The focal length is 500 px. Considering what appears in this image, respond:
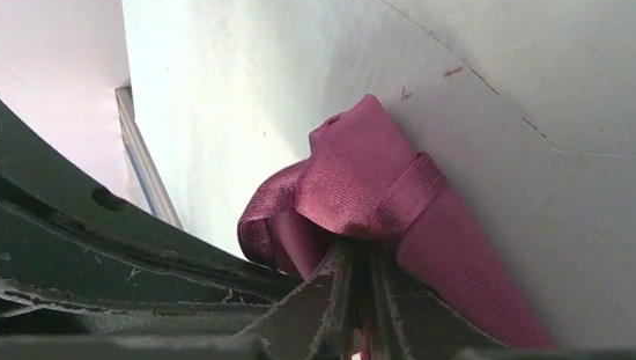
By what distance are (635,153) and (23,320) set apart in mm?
130

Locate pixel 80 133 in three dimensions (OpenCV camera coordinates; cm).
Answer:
(-27.9, -5.4, 61.9)

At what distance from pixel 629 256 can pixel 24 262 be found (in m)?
0.119

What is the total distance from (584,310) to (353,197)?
0.183ft

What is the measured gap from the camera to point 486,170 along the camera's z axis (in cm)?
10.9

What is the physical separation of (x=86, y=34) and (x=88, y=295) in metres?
0.492

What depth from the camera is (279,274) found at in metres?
0.142

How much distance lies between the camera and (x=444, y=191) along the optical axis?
0.114m

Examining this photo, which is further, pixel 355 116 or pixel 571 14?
pixel 355 116

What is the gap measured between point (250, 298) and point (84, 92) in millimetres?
524

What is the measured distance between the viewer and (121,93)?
1.955ft

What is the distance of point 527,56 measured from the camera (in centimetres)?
9.2

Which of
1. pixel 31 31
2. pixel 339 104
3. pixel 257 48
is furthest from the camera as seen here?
pixel 31 31

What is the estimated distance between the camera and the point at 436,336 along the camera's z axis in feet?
0.248

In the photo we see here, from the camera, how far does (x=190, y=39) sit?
11.41 inches

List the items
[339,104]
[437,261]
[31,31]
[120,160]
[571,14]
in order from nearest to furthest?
[571,14]
[437,261]
[339,104]
[31,31]
[120,160]

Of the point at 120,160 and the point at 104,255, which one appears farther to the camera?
the point at 120,160

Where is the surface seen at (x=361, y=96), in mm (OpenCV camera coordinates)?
(13, -25, 147)

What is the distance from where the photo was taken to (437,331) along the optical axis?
0.078 metres

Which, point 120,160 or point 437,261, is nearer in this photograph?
point 437,261

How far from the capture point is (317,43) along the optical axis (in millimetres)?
164

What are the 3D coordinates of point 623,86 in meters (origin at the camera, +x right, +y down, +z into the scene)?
(0.050, -0.015, 0.077)

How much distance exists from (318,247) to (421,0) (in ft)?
0.219
